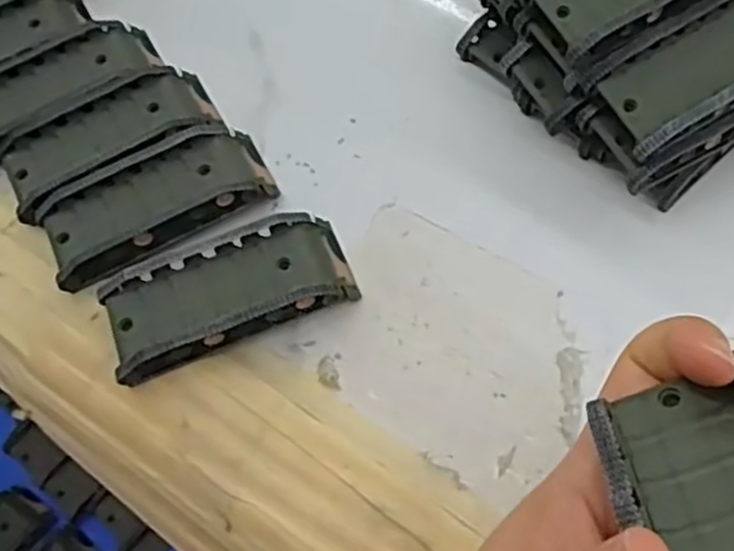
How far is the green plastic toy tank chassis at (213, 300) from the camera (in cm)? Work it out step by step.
Edge pixels: (112, 336), (340, 248)
True size ≈ 10.1 cm
Size in the image = sqrt((340 - 112)^2 + (336 - 248)^2) = 244 px
Focal length ≈ 770 px
Distance = focal length * true size / size in the image = 770 * 10.1 / 244 = 31.9 cm
